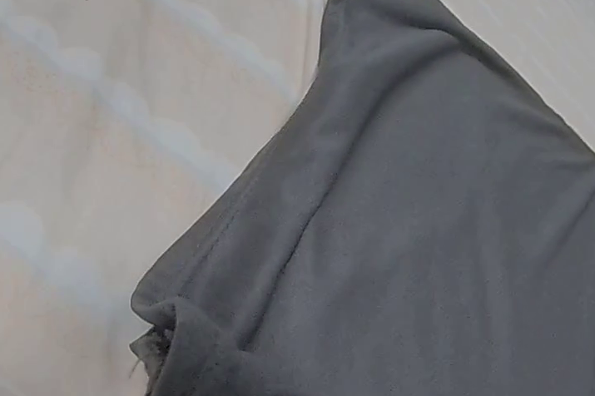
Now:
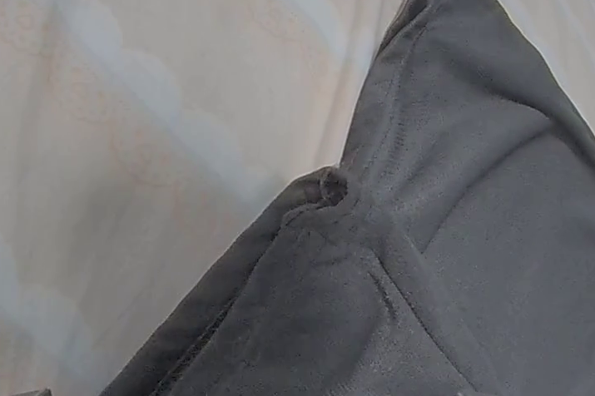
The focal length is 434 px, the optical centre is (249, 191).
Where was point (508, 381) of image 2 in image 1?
[477, 203]
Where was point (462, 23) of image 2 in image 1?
out of view
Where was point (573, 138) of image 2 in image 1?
[479, 52]
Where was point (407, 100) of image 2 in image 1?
[349, 26]
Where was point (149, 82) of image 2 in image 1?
[201, 19]
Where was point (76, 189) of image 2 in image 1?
[174, 68]
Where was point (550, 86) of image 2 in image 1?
[448, 16]
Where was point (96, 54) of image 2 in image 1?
[170, 6]
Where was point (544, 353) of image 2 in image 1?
[501, 191]
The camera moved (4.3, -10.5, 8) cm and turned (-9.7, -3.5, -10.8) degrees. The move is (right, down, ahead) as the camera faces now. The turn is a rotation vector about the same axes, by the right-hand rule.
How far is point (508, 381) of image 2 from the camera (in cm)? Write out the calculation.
Match in image 1: (477, 203)
Lens distortion: too large to triangulate
Depth ≈ 19.2 cm
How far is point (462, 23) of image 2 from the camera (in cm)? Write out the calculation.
Match in image 1: out of view, so can't triangulate
Depth ≈ 19.9 cm
